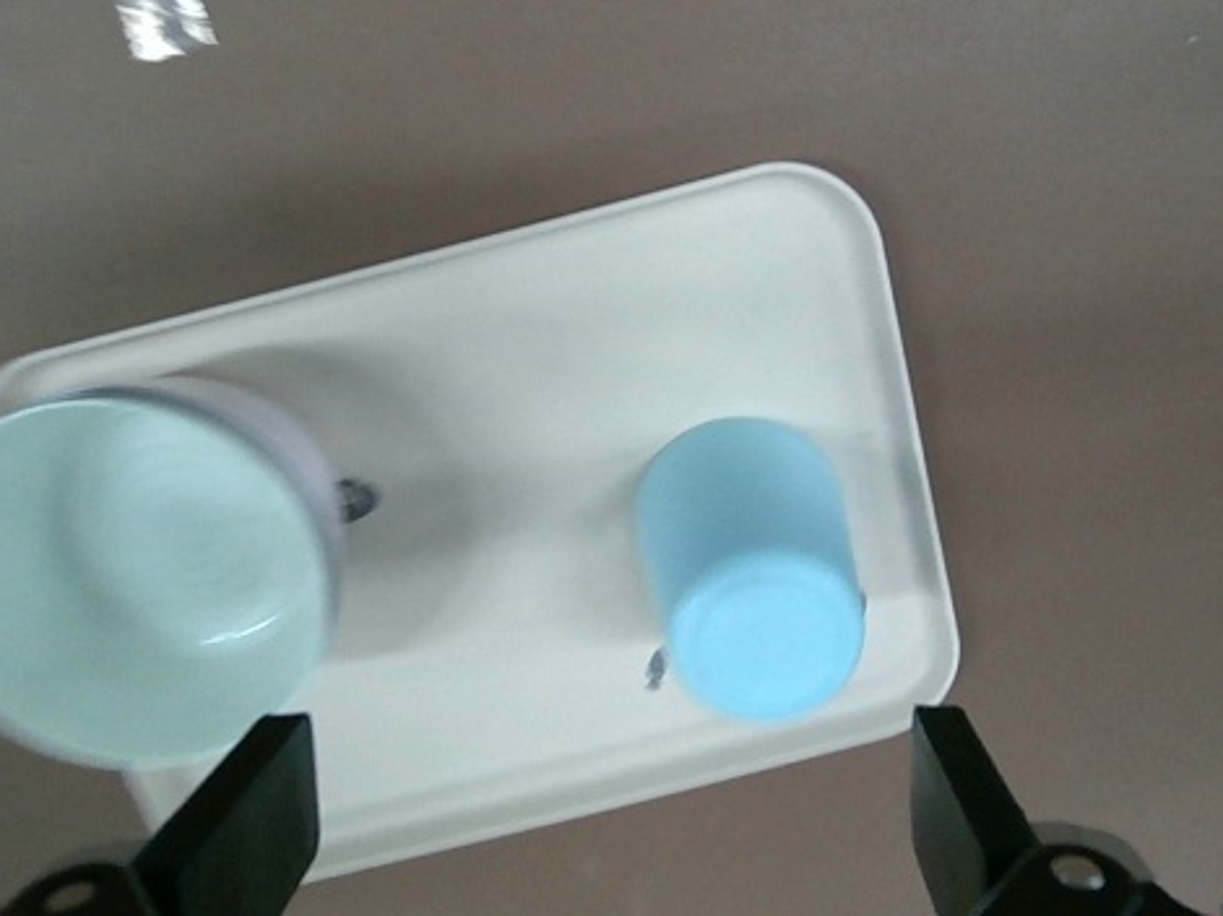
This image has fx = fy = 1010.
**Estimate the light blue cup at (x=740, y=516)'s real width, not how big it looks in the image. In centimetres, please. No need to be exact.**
The light blue cup at (x=740, y=516): about 6 centimetres.

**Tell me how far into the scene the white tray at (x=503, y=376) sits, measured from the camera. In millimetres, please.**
It's about 343 millimetres away.

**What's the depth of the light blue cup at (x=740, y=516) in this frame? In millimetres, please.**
I'd estimate 297 millimetres.

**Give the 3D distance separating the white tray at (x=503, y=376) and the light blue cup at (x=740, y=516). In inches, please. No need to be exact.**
About 4 inches.

